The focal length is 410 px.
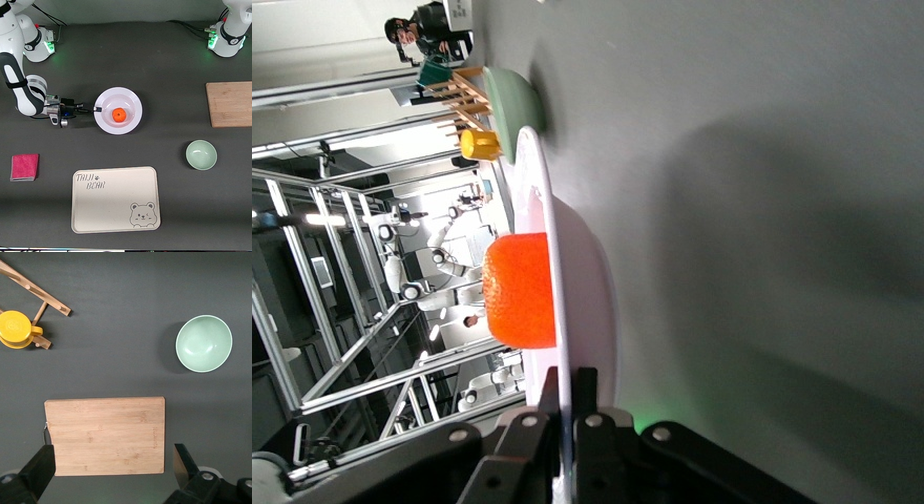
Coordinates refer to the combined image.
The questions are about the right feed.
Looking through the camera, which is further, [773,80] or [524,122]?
[524,122]

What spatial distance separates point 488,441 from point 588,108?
0.306m

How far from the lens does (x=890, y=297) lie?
0.127 m

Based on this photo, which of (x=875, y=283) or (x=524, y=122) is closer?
(x=875, y=283)

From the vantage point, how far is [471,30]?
1.159m

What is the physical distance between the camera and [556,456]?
0.429 feet

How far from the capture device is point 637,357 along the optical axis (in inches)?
16.54

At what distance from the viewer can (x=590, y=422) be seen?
11.8 cm

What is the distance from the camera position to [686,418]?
0.328 metres

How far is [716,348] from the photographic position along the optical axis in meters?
0.248

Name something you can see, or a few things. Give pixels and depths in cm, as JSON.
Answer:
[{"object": "orange", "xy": [521, 290], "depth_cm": 19.6}]

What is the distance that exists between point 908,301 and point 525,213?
0.214 metres

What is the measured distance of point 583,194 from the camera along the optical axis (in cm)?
46.0

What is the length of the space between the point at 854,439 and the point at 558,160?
0.438 m

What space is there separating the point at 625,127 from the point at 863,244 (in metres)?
0.194

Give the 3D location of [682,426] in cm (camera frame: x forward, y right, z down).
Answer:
(11.4, 2.5, 4.9)

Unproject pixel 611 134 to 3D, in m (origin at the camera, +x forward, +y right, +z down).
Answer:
(0.322, 0.016, -0.094)

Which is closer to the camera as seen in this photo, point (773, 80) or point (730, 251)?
point (773, 80)
